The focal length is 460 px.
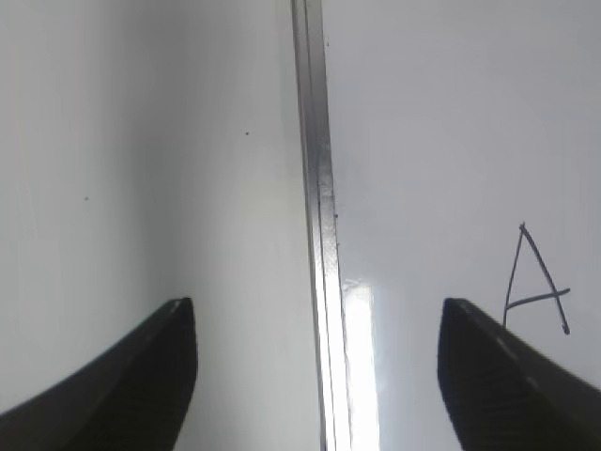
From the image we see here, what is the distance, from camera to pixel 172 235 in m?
0.314

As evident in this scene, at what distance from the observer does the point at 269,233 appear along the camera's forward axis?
31.6 centimetres

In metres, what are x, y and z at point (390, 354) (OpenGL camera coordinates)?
(0.062, -0.100, -0.322)

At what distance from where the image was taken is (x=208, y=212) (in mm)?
314

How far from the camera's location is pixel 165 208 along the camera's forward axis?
313 mm

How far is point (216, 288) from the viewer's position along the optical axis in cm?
31.7

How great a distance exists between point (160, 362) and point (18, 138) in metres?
0.275

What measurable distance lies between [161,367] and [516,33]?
0.317 metres

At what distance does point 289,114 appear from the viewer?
0.312m

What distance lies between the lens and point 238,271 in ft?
1.040

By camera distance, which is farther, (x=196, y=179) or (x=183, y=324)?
(x=196, y=179)

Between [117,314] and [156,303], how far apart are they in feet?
0.087

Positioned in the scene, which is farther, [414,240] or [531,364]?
[414,240]

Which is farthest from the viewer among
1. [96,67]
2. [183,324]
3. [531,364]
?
[96,67]

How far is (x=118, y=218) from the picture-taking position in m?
0.312

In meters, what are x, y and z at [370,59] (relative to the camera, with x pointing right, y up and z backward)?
(0.047, 0.101, -0.311)

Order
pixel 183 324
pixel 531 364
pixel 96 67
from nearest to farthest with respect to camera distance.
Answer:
pixel 531 364 → pixel 183 324 → pixel 96 67

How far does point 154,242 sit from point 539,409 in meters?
0.278

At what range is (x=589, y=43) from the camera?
1.038 feet

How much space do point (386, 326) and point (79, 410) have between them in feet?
0.888

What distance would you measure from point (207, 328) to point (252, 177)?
10.8cm

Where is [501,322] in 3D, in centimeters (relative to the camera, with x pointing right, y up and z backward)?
(14.0, -7.8, -32.4)
